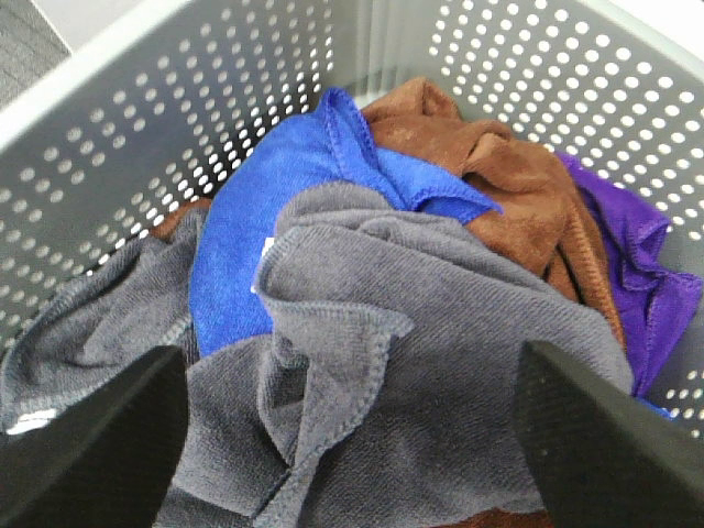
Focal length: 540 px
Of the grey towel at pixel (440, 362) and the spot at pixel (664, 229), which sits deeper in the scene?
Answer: spot at pixel (664, 229)
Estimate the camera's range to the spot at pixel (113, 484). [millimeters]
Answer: 88
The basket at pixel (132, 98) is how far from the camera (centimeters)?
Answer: 19.9
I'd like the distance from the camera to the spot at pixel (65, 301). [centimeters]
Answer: 24.4
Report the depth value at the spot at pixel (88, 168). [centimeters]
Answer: 20.6
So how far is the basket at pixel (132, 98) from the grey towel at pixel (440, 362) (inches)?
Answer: 5.7
